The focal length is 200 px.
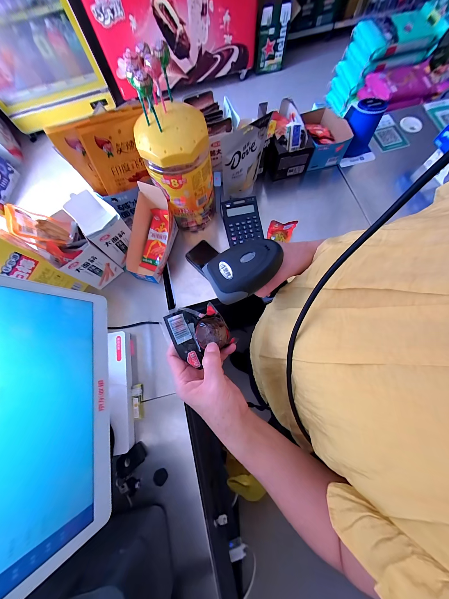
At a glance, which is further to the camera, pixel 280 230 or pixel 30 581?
pixel 280 230

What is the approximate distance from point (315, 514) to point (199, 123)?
23.98 inches

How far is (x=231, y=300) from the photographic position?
0.227 metres

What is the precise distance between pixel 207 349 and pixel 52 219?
607 mm

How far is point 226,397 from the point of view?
0.216 meters

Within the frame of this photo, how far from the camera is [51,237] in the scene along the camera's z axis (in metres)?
0.502

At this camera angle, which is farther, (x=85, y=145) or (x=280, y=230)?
(x=280, y=230)

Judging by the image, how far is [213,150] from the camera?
52.8 centimetres

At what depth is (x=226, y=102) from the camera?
1.715 feet

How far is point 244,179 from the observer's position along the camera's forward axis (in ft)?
1.827

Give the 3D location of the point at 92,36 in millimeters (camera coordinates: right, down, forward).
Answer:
(-1064, -2120, 1617)

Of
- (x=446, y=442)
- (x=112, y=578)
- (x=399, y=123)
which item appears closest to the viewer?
(x=446, y=442)

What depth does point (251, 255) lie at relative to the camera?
0.229 m

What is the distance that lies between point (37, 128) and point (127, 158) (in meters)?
2.386

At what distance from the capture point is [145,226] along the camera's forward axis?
0.553 m

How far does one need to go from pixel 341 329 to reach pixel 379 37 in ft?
7.626

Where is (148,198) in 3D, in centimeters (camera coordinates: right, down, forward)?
(-18.9, -25.2, 50.0)

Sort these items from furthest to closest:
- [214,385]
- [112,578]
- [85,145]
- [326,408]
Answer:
[85,145], [112,578], [214,385], [326,408]

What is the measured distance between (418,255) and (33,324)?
474 mm

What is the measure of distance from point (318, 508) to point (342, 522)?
9.8cm

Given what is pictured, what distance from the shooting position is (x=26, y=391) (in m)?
0.271

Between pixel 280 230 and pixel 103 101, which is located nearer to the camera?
pixel 280 230

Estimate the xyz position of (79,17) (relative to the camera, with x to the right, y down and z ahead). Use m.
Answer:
(-1.101, -2.138, 1.522)
